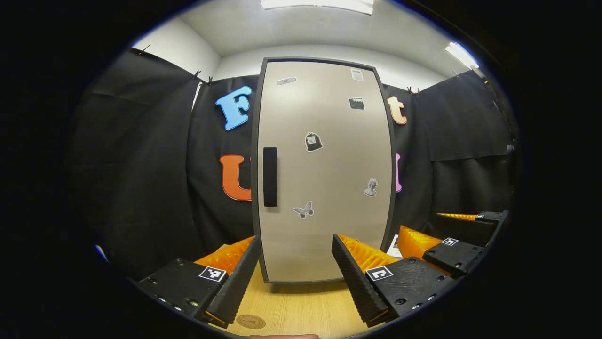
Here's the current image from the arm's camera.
Say the depth of point 258,64. I need it in cm. Just the number. -> 109.9
Camera-to-point 362,112 range (cm)? Just the number. -> 36.1
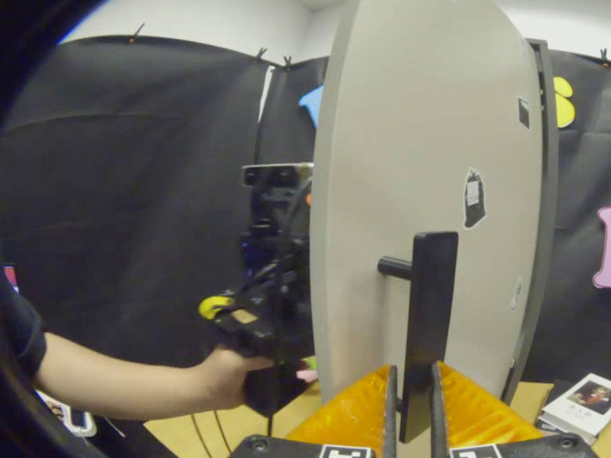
Say the depth of point 283,68. I need it in cm. Just the number. -> 110.7
Camera-to-point 176,199 range (cm)? Just the number. -> 97.8
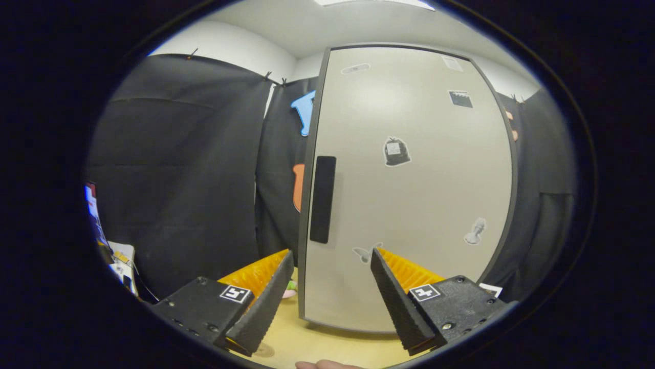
Say the depth of point 328,144. I need it in cm. Just the number. -> 26.0
Camera-to-point 422,226 range (cm)? Just the number. -> 20.5
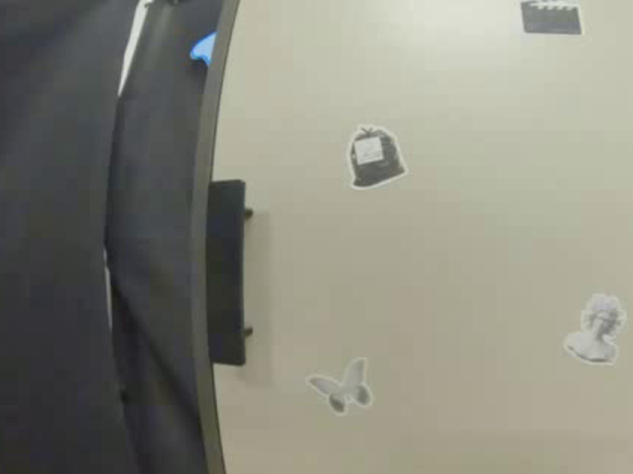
Say the depth of point 133,211. I need it in cm. Just the number. -> 107.8
Camera-to-point 355,301 range (cm)? Just the number. -> 31.9
